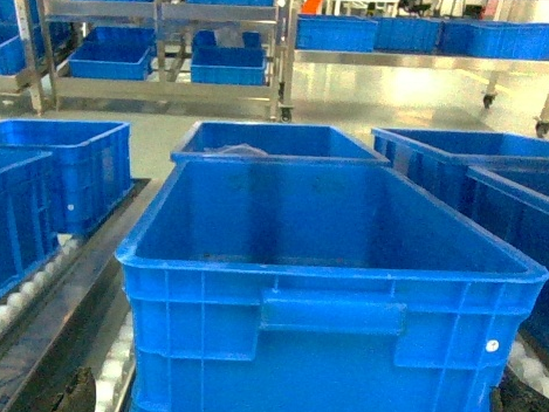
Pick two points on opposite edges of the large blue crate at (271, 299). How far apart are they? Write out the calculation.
Real size ≈ 29.5 cm
Edge pixels: (127, 294), (531, 310)
Size in pixels = √((531 - 127)² + (310 - 294)²) = 404 px
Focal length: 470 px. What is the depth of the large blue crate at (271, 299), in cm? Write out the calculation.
Depth = focal length · real size / size in pixels = 470 · 29.5 / 404 = 34.3 cm
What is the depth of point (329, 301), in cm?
32.5
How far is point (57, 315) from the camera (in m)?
0.540
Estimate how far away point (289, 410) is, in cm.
38.1
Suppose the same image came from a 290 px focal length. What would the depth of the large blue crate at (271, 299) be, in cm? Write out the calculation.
Depth = focal length · real size / size in pixels = 290 · 29.5 / 404 = 21.2 cm
